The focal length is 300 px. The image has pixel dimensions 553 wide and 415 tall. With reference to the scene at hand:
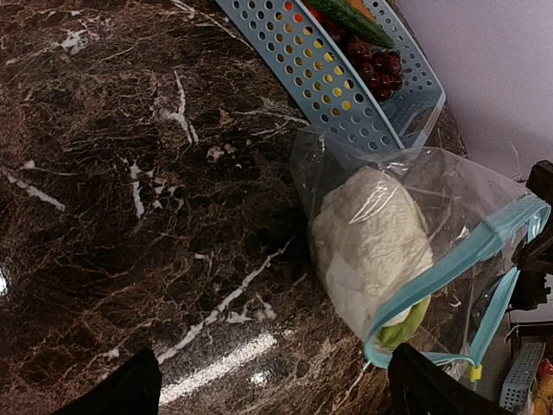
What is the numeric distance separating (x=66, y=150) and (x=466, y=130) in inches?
31.24

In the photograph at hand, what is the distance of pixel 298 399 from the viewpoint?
0.23m

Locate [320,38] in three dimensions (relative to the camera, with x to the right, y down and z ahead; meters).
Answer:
(0.043, -0.143, 0.220)

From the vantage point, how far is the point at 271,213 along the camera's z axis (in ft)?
0.83

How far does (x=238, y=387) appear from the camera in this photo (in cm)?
20.3

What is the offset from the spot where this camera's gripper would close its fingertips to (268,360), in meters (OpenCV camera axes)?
(-0.003, 0.071, 0.129)

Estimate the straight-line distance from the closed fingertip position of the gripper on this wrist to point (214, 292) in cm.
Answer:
12.7

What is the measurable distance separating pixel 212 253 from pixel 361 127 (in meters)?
0.17

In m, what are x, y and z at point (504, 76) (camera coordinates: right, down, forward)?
(0.551, -0.309, 0.493)

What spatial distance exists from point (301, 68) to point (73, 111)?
7.88 inches

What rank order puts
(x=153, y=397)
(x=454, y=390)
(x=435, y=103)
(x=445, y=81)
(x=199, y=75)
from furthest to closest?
(x=445, y=81) > (x=435, y=103) > (x=199, y=75) > (x=153, y=397) > (x=454, y=390)

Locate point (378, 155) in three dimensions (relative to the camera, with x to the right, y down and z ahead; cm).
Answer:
(10.3, -5.0, 26.3)

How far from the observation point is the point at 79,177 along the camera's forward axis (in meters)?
0.17

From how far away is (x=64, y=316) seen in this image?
0.496 feet

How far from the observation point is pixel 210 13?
0.850 feet

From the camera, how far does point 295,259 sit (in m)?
0.26

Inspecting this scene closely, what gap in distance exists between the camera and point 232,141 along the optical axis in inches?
9.64

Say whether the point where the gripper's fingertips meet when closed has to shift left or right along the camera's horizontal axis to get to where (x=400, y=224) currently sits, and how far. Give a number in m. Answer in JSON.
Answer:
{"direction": "right", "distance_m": 0.083}

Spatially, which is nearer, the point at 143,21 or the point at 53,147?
the point at 53,147

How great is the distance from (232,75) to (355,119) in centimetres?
12.2

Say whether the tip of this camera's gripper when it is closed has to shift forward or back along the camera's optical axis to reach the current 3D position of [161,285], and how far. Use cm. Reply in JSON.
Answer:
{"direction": "forward", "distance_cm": 9.9}

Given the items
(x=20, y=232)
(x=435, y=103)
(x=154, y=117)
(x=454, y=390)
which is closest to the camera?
(x=454, y=390)

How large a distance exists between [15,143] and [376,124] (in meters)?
0.29

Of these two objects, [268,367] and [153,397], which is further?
[268,367]

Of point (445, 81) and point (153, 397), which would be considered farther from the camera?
point (445, 81)

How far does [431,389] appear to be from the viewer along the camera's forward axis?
6.2cm

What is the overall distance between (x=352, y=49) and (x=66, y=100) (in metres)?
0.27
